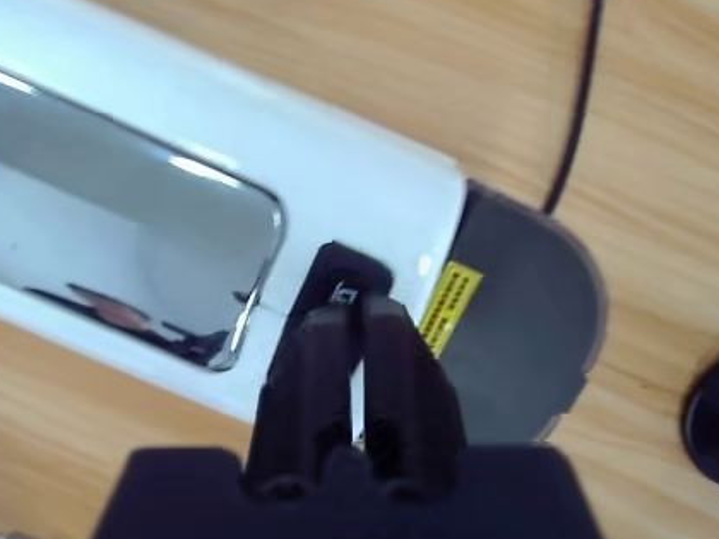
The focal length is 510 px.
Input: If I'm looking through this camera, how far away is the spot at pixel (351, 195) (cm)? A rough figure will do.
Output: 13 cm
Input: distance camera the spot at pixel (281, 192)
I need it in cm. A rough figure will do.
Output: 13 cm
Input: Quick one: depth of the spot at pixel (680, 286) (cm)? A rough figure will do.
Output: 34 cm
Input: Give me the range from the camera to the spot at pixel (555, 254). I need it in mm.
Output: 176 mm
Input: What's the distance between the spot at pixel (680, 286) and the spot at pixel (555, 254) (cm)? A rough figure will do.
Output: 22 cm
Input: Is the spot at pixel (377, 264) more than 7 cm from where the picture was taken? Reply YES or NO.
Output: YES
